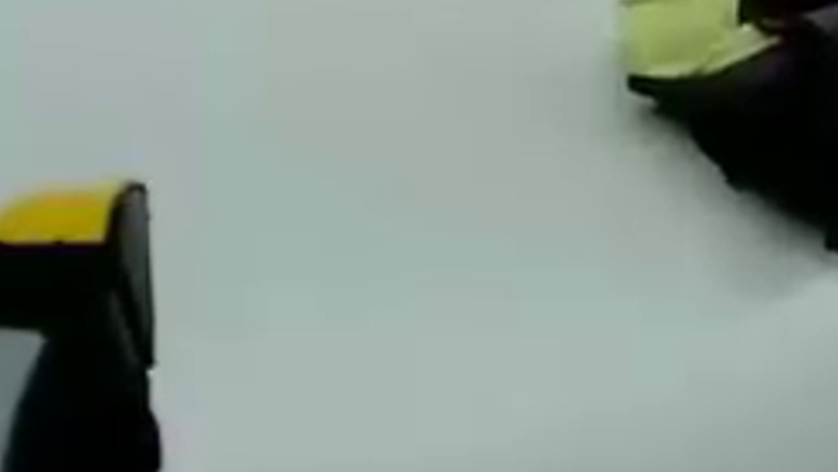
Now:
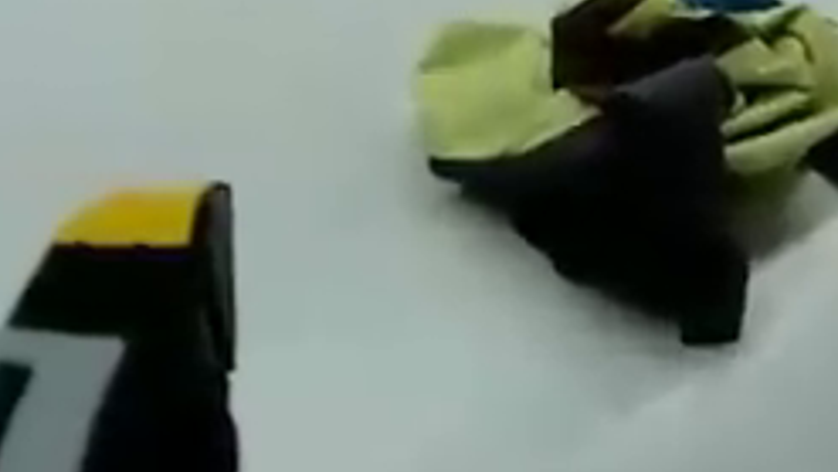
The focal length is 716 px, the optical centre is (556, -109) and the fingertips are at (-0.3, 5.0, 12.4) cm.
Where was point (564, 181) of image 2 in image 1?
[741, 101]
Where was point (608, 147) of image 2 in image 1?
[784, 72]
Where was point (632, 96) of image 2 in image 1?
[814, 23]
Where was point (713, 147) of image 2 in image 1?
out of view
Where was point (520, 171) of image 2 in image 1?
[706, 90]
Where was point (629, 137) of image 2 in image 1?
[802, 64]
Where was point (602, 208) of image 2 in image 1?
[769, 127]
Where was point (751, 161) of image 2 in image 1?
out of view
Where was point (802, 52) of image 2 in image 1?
out of view
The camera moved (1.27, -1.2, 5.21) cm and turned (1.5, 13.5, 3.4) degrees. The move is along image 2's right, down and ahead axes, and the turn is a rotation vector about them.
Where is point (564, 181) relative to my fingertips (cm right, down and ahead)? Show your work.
Match in image 1: (741, 101)
Lens distortion: too large to triangulate
Depth ≈ 24.7 cm
Right of the camera ≈ 0.3 cm
Down from the camera ≈ 10.6 cm
From the fingertips = (right, down, depth) − fingertips = (0.3, 10.6, 24.7) − (-0.3, 5.0, 12.4) = (0.6, 5.6, 12.3) cm
Between the fingers? no
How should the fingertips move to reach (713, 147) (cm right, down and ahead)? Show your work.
Match in image 1: out of view, so can't triangulate
Depth ≈ 23.7 cm
Right of the camera ≈ 5.5 cm
Down from the camera ≈ 9.0 cm
From the fingertips = (right, down, depth) − fingertips = (5.5, 9.0, 23.7) − (-0.3, 5.0, 12.4) = (5.8, 4.0, 11.3) cm
Between the fingers? no
